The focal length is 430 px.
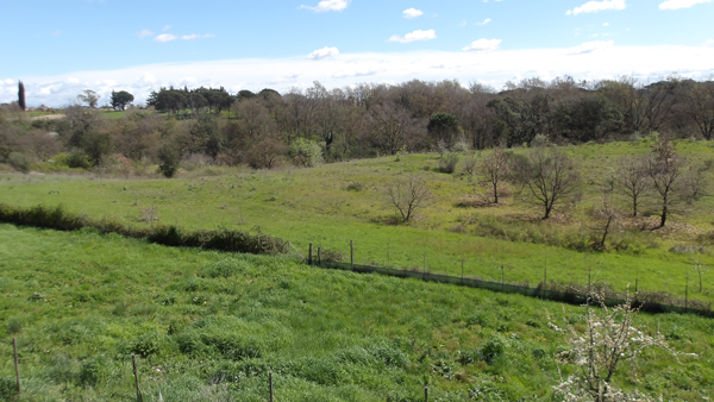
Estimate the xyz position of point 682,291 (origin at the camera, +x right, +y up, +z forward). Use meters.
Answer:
(13.48, -3.77, 17.94)

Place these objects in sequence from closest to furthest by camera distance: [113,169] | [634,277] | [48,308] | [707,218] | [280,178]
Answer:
[48,308] < [634,277] < [707,218] < [280,178] < [113,169]

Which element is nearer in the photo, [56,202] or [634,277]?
[634,277]

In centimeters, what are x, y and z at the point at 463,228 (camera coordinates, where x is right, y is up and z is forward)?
(685, -180, 2788)

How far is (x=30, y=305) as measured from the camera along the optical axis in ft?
47.1

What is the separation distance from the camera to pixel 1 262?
1791 cm

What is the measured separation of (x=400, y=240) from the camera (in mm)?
25500

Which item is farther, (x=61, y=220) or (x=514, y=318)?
(x=61, y=220)

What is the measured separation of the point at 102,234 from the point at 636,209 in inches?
1315

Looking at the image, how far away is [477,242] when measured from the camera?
24.8 meters

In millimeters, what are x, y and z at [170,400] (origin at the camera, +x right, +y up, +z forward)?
(-3605, -3858, 8383)

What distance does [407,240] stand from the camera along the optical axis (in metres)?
25.5

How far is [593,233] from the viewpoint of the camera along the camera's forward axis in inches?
998

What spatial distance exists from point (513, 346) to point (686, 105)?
209 ft

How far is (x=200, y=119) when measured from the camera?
230ft

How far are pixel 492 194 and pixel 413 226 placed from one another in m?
10.7

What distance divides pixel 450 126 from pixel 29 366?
5701cm

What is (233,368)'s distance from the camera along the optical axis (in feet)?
33.7

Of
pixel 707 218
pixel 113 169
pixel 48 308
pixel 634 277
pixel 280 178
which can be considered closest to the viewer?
pixel 48 308

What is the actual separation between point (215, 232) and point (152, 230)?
355cm

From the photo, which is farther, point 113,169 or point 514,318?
point 113,169

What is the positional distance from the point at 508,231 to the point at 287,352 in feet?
61.6

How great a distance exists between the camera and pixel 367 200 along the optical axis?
3575 cm
